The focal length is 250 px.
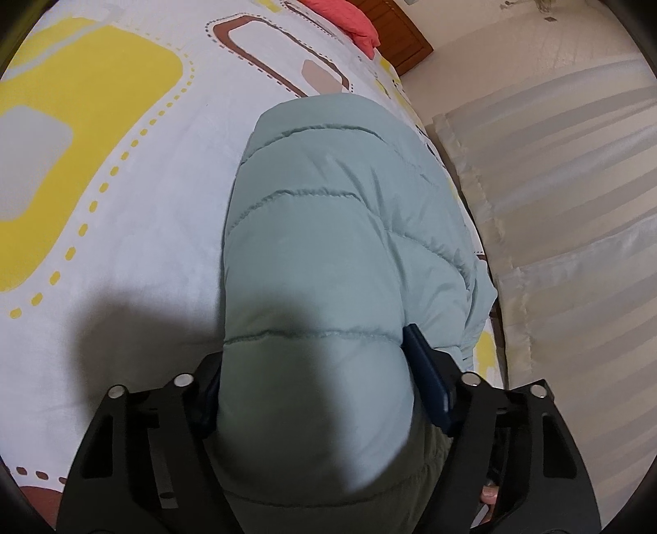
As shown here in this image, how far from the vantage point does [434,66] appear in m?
1.169

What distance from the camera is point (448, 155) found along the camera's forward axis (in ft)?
2.959

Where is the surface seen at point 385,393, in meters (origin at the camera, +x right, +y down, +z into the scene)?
(0.018, 0.042, 0.074)

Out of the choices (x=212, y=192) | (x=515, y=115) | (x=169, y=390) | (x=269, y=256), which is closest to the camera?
(x=169, y=390)

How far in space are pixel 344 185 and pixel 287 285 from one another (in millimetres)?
50

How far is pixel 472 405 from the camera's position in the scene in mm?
61

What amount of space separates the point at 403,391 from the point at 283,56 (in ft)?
1.274

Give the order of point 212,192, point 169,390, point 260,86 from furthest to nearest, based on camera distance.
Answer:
point 260,86 → point 212,192 → point 169,390

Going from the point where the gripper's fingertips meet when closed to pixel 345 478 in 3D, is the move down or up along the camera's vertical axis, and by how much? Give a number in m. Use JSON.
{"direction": "down", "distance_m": 0.029}

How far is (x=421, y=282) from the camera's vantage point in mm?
116

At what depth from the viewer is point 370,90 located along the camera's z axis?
520 mm

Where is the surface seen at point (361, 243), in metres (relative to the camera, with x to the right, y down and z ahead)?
(0.012, -0.009, 0.097)

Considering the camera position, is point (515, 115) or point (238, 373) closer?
point (238, 373)

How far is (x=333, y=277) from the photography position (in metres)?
0.086

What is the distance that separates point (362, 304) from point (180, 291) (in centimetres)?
7.9

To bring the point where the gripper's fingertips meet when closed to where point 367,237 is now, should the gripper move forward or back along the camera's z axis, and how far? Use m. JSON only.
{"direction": "back", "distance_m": 0.030}

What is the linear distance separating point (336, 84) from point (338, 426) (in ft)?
1.535

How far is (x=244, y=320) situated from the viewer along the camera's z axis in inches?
3.26

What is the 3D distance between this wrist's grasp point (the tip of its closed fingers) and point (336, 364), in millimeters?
59

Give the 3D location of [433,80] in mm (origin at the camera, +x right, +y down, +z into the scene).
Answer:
(628, -1118, 1135)

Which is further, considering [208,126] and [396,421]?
[208,126]

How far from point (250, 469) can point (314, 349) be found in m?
0.048

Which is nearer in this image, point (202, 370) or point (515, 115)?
point (202, 370)

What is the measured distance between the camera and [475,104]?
808mm

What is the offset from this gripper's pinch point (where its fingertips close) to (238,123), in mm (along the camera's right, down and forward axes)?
(-67, -140, 27)

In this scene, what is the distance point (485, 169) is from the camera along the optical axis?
76.8 cm

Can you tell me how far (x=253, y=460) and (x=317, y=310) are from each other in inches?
2.15
